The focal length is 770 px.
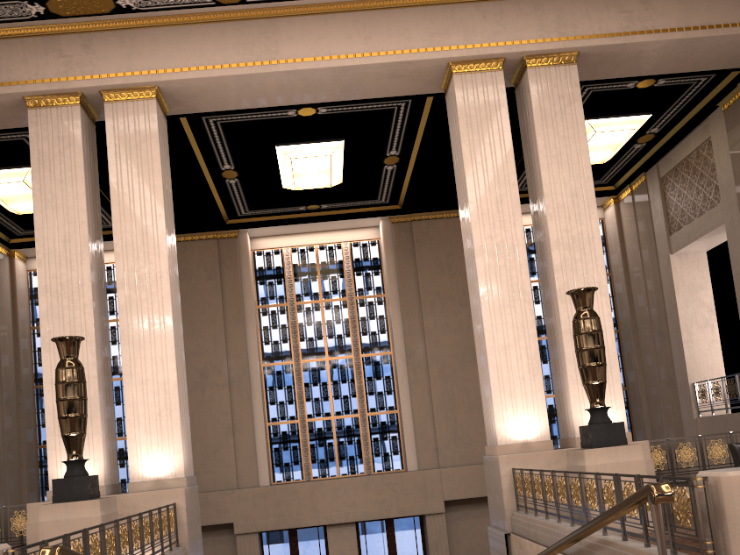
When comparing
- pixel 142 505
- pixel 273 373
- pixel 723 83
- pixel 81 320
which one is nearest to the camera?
pixel 142 505

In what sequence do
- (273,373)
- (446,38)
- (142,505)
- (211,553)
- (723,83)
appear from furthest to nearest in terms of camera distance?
(273,373)
(211,553)
(723,83)
(446,38)
(142,505)

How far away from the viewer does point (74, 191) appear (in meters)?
10.4

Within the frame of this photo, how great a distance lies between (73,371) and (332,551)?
29.4ft

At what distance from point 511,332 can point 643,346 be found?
310 inches

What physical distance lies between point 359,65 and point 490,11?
1951 mm

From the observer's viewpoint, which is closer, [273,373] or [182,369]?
[182,369]

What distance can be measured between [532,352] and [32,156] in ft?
23.4

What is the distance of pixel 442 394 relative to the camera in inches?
658

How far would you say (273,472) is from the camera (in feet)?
55.0

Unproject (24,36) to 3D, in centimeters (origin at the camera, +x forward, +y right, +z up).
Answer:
(1067, -462, 320)

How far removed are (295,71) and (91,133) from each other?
302cm

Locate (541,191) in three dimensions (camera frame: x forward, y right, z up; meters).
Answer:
(10.82, 2.34, 1.15)

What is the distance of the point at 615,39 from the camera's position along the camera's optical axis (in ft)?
36.4

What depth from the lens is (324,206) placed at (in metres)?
16.9

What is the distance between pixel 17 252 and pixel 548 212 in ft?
39.4

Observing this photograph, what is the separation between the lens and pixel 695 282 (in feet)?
51.0

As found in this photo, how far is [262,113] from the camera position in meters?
12.3

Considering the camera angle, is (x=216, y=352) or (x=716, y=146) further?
(x=216, y=352)

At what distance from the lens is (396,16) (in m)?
11.0

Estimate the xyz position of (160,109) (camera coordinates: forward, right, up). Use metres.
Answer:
(11.04, -2.91, 2.32)

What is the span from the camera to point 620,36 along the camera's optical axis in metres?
11.1

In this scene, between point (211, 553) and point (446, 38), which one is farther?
point (211, 553)
